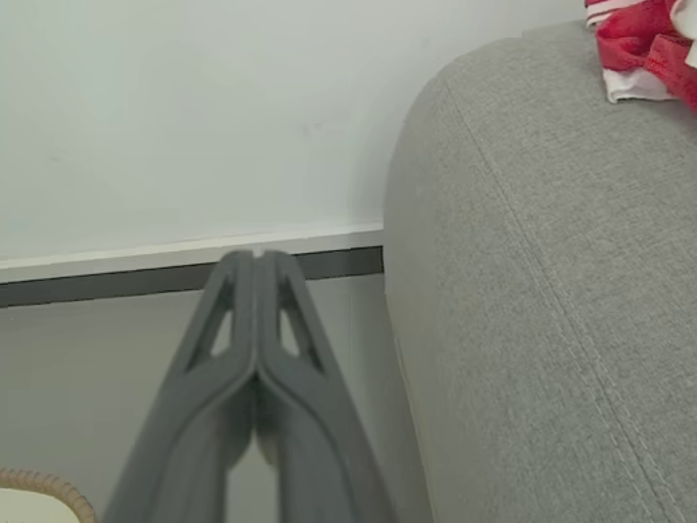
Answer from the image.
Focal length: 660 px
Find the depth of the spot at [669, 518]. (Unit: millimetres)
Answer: 217 millimetres
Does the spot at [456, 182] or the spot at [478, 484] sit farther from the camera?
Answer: the spot at [456, 182]
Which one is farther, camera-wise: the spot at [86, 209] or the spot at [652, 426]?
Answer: the spot at [86, 209]
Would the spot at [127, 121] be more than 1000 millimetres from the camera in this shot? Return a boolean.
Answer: false
